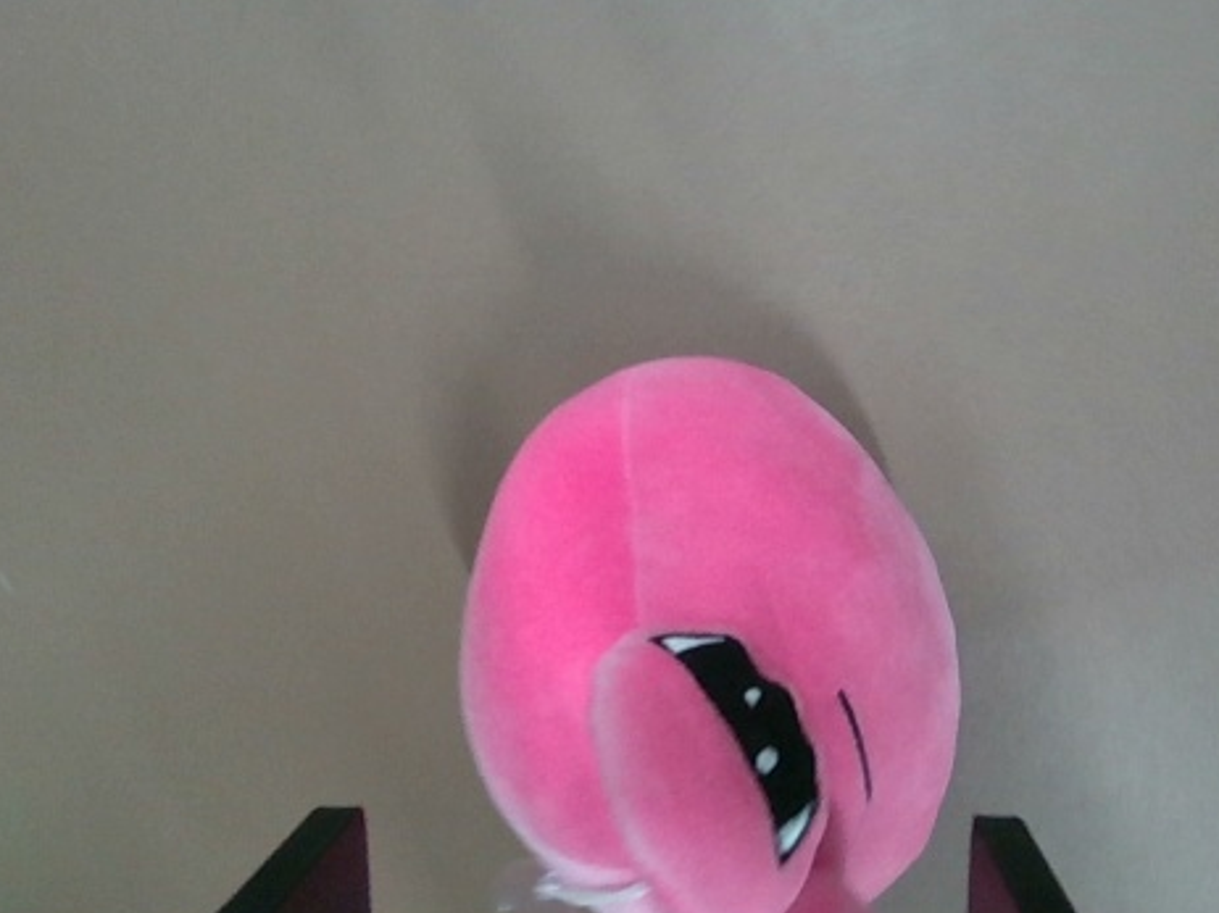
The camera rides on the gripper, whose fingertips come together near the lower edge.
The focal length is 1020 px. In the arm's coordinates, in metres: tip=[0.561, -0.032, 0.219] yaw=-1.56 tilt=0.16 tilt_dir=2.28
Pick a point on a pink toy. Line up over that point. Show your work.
Pink toy: at (712, 685)
Going straight down, the gripper lands at: (694, 807)
Offset right in the image ≈ 0.001 m
Offset up in the image ≈ 0.017 m
Image right, in the arm's axes = (cos(yaw), sin(yaw)) = (cos(-1.56), sin(-1.56)) = (0.011, -1.000)
Image up, in the arm's axes = (-sin(yaw), cos(yaw)) = (1.000, 0.011)
Move = offset right × image right + offset up × image up = 0.001 × (0.011, -1.000) + 0.017 × (1.000, 0.011) = (0.017, -0.001) m
Target = tip + move = (0.561, -0.032) + (0.017, -0.001) = (0.578, -0.033) m
Distance to move = √(0.017² + (-0.001)²) = 0.017 m
Already lined up (within 0.02 m)? 0.017 < 0.02, so yes
